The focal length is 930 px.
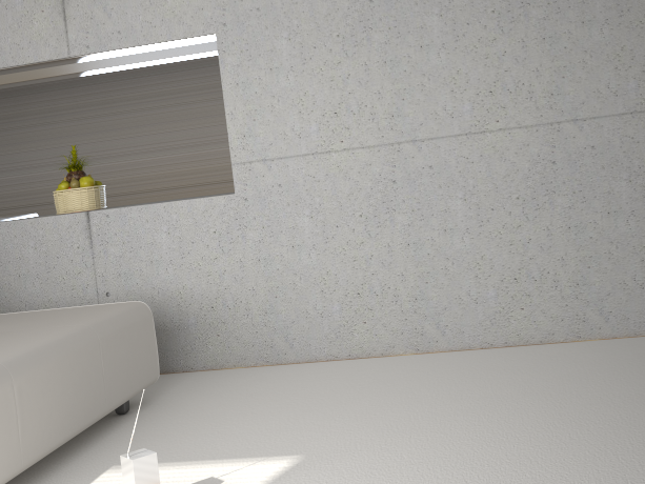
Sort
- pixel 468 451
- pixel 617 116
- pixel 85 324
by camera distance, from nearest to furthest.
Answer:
1. pixel 468 451
2. pixel 85 324
3. pixel 617 116

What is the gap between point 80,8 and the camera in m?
5.51

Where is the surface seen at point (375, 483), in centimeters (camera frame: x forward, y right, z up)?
(329, 18, -82)

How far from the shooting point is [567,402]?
4.00 m

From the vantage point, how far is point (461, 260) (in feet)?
17.2

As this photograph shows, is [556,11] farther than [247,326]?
No

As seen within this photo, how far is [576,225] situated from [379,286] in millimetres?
1129

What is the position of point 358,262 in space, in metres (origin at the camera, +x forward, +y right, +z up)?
(5.35, 0.20, -0.11)

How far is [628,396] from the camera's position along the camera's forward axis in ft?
13.1

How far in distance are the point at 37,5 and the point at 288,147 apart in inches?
71.6

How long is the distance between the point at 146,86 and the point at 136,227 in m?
4.52

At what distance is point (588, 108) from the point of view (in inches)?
198

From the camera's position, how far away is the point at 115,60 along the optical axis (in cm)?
591

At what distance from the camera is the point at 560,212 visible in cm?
511

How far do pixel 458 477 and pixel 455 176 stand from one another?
2.27 m

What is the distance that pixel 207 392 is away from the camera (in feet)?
16.3

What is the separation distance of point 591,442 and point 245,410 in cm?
169

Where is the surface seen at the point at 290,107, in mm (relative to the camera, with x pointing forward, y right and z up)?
(5332, -183, 776)

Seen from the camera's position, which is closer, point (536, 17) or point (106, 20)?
point (536, 17)

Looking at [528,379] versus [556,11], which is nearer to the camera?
[528,379]

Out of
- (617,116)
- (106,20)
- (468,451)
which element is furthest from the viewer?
(106,20)

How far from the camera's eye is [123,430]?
4399 millimetres

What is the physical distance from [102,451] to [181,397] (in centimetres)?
89
